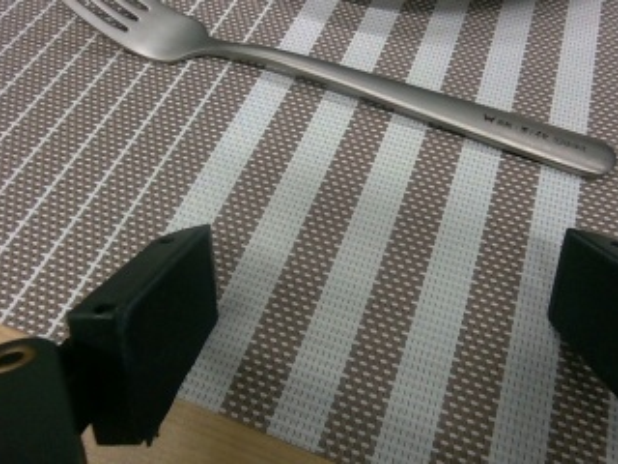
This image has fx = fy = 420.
viewer distance to the spot at x=387, y=138 - 12.3 cm
depth reading for the spot at x=26, y=331 - 10.6 cm
the spot at x=238, y=265 depth value - 10.8 cm
Euclidean distance the spot at x=493, y=198 to the spot at x=78, y=260 - 11.1 cm
the spot at x=568, y=134 z-depth - 11.4 cm
the spot at x=228, y=381 z distance from camera - 9.6 cm
the spot at x=78, y=260 camera range - 11.3 cm
